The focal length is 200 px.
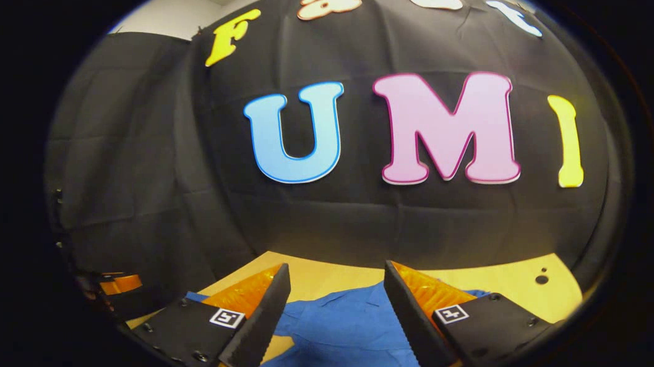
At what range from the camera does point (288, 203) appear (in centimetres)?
63.6

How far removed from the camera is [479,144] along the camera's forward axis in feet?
1.198

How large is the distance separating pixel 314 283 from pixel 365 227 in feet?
0.829

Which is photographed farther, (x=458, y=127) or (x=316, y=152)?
(x=316, y=152)

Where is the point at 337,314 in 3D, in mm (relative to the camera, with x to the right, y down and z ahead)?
(23, 365, 384)

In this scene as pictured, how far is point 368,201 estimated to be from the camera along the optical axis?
1.743 feet

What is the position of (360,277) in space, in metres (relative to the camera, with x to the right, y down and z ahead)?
(0.101, 0.330, 0.540)

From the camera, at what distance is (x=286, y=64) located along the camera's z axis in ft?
1.762

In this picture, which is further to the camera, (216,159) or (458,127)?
(216,159)

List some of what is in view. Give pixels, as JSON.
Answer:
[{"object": "blue garment", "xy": [342, 342]}]

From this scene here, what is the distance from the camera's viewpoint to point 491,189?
14.87 inches

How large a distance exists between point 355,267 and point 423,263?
0.735 feet

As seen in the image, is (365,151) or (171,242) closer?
(365,151)

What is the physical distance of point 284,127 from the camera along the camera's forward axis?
0.587 m

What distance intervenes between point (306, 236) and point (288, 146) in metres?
0.342

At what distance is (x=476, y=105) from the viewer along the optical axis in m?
0.344

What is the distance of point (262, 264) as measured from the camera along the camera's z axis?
654mm

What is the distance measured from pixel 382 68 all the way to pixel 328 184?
0.400 meters
